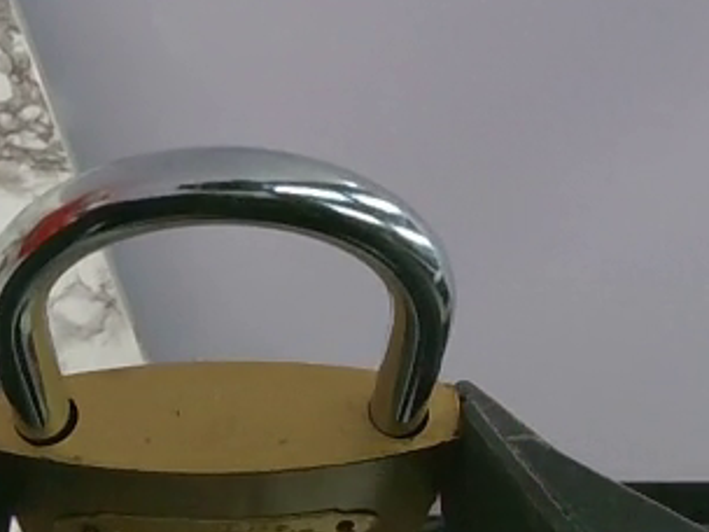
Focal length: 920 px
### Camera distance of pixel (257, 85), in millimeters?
Around 662mm.

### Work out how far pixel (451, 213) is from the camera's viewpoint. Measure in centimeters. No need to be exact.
It's 65cm away.

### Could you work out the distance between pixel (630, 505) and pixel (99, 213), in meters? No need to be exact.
Somewhere around 0.06m.

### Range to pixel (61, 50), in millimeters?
Estimated at 695mm.

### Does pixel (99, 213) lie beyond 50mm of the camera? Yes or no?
yes

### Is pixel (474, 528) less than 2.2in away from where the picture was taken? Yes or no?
no

